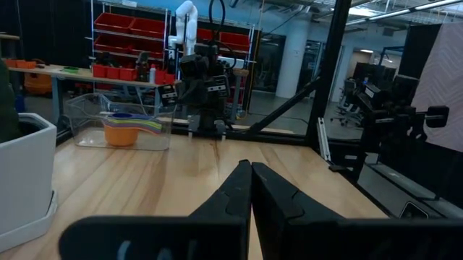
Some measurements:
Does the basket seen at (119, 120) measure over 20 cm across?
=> No.
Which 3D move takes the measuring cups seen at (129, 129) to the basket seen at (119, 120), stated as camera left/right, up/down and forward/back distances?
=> Left 2.1 cm; up 2.2 cm; back 1.4 cm.
